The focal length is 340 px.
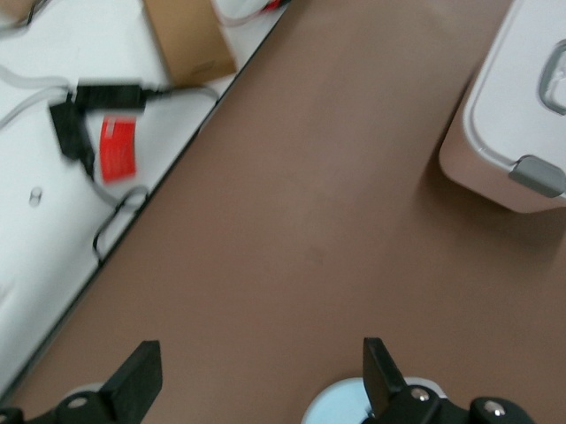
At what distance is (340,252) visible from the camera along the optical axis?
559 millimetres

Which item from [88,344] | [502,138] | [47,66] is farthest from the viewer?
[47,66]

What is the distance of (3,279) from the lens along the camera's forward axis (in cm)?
50.5

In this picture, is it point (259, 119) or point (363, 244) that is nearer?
point (363, 244)

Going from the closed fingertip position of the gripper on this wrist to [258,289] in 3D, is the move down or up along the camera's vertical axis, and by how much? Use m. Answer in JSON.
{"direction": "down", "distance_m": 0.054}

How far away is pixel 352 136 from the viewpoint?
23.82 inches

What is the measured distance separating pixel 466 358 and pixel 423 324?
82 millimetres

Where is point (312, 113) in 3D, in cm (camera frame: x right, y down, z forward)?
(4.8, -18.3, 61.3)

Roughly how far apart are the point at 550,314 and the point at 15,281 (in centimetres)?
83.2

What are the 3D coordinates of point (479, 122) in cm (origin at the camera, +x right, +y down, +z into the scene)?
(25.4, -12.3, 44.6)

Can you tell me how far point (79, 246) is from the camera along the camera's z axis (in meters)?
0.525

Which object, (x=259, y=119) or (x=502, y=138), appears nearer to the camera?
(x=502, y=138)

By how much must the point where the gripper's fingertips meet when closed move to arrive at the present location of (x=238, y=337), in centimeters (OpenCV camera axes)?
(-6.3, 12.6, 36.2)

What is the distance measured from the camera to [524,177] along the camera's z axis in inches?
17.05

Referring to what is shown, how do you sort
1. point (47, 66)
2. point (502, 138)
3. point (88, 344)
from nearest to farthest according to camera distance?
point (502, 138), point (88, 344), point (47, 66)

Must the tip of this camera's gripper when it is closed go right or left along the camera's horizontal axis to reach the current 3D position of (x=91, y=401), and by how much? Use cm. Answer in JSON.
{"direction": "left", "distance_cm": 4.9}

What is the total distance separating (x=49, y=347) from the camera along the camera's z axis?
20.28 inches

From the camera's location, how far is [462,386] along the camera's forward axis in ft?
1.702

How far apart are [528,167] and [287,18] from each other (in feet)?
1.626

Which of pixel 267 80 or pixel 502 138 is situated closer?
pixel 502 138

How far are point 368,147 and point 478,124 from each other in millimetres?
190

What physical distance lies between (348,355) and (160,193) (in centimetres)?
39.9

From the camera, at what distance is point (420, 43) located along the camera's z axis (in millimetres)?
651

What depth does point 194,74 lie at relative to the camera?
0.572m

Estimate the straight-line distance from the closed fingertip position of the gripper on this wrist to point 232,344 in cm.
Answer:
39.1

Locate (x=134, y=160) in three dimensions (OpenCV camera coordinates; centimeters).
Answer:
(-24.6, -9.1, 55.7)

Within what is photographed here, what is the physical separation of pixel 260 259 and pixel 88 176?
306 mm
